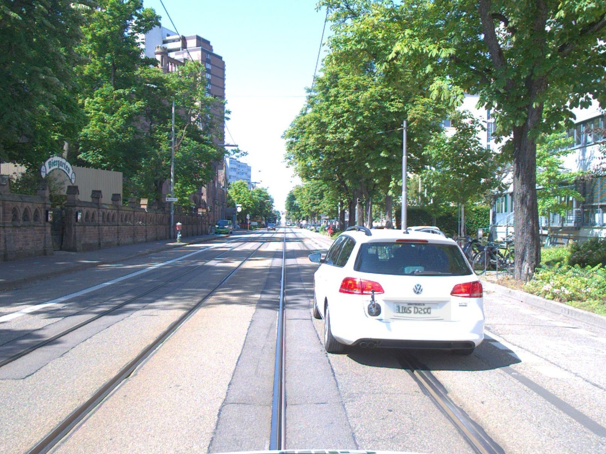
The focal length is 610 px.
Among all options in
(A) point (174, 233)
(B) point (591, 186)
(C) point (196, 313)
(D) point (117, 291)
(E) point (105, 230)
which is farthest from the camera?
(A) point (174, 233)

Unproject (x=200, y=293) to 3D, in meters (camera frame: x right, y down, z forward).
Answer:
(-2.29, 1.41, 13.60)

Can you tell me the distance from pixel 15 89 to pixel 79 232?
22.8 ft

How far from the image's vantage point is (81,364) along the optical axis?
667 cm

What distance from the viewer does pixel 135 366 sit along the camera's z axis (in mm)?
6744

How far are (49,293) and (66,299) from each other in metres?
2.11

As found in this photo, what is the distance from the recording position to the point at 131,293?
44.8 feet

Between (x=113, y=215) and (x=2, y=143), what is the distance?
836 cm

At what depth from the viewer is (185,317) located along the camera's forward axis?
10215 millimetres

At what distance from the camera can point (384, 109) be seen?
36485 millimetres

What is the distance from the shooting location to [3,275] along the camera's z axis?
56.3 feet

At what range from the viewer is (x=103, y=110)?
143ft

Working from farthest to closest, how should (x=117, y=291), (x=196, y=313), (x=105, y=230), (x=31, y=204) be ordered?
(x=105, y=230) > (x=31, y=204) > (x=117, y=291) > (x=196, y=313)

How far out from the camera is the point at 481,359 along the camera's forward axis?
21.6ft

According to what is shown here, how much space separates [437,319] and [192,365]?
2658 mm

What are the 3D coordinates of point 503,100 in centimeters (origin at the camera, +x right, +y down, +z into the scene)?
(514, -309, 1572)

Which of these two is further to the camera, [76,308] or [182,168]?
[182,168]

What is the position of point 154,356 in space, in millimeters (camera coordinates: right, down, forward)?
(-1699, 1414, 6971)

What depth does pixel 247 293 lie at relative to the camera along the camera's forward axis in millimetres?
13597

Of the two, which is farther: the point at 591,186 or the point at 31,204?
the point at 591,186

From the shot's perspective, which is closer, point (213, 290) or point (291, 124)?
point (213, 290)

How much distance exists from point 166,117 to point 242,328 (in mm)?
53279

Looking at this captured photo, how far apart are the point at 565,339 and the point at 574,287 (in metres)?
5.30
